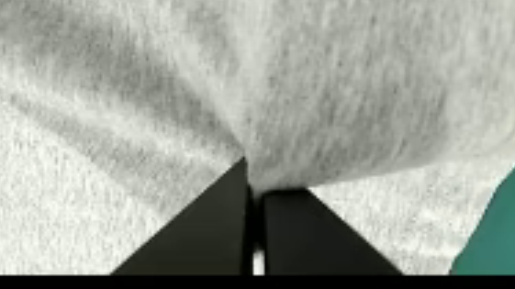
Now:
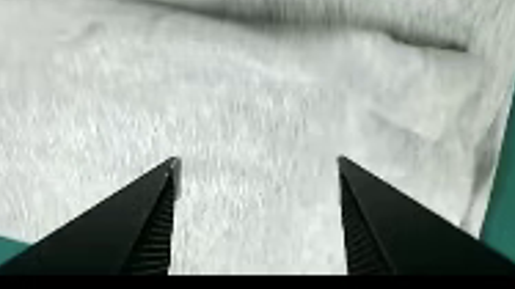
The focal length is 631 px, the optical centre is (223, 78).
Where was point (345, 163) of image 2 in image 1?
on the gripper
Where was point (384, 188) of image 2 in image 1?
on the gripper
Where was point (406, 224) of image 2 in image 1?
on the gripper
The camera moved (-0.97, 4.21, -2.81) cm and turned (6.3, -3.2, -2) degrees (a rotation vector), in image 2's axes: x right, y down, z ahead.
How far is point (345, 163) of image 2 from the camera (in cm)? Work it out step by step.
Same point in image 1: it moves with the camera, so can't triangulate
Depth by eye ~ 16.0 cm
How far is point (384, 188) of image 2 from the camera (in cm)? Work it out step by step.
Same point in image 1: it moves with the camera, so can't triangulate
Depth by eye ~ 14.0 cm
